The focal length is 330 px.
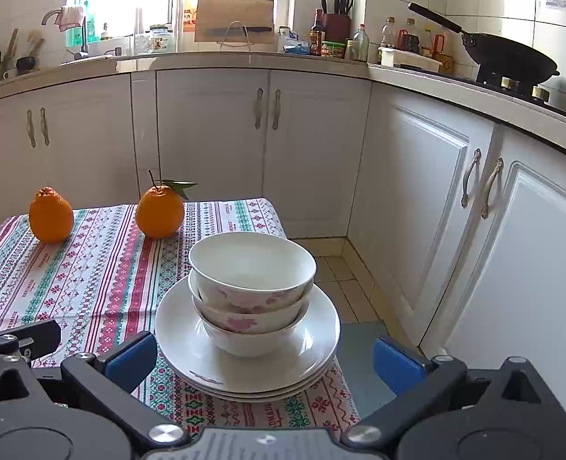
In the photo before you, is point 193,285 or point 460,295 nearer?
point 193,285

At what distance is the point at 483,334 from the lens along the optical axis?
0.654 meters

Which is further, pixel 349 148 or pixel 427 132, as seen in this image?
pixel 349 148

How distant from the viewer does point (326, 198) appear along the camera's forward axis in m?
1.341

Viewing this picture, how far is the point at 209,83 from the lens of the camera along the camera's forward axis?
102.5 centimetres

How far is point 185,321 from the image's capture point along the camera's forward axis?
328 millimetres

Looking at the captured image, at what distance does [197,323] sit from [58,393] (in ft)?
0.876

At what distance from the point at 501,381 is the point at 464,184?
730mm

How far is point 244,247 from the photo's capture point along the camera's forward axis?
32.7cm

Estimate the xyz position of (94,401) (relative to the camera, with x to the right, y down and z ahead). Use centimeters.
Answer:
(-4.3, 3.9, 6.1)

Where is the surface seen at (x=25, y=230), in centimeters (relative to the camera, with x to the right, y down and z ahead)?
(-47.9, -1.2, 49.2)

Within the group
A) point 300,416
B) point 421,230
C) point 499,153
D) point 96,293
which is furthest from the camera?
point 421,230

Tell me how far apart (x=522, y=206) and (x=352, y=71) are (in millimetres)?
747

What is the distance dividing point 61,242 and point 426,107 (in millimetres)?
919

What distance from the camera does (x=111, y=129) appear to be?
3.334 feet

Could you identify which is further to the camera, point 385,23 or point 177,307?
point 385,23

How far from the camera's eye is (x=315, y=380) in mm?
281

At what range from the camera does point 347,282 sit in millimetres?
1331

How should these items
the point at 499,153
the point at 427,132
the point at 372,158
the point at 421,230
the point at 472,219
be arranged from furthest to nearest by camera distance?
the point at 372,158 → the point at 421,230 → the point at 427,132 → the point at 472,219 → the point at 499,153

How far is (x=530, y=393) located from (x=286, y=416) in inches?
9.93

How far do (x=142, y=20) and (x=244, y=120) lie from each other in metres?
0.745

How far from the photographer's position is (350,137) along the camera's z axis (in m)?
1.225

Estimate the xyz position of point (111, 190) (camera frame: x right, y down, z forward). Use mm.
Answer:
(-631, -158, 1122)
